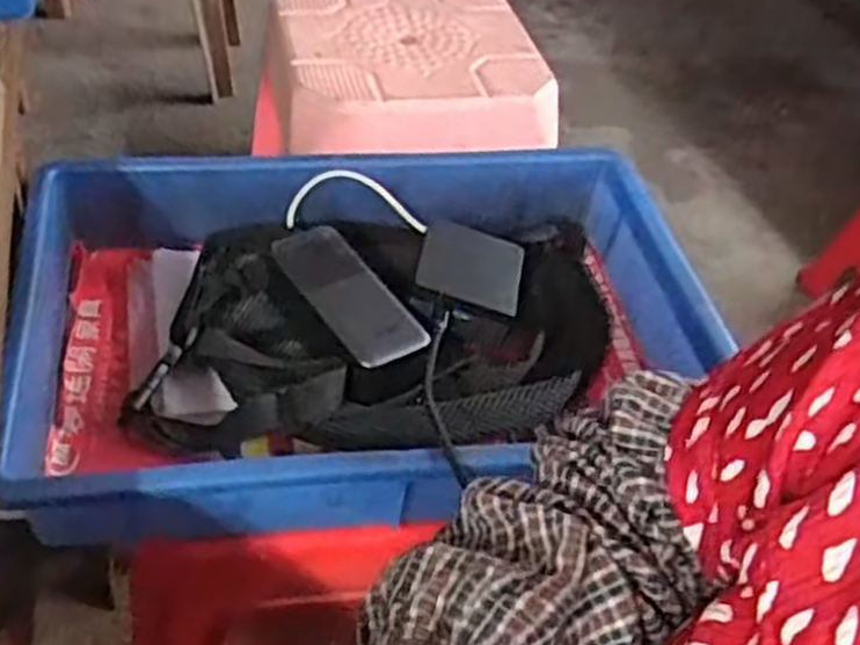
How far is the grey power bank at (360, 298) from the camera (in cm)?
59.5
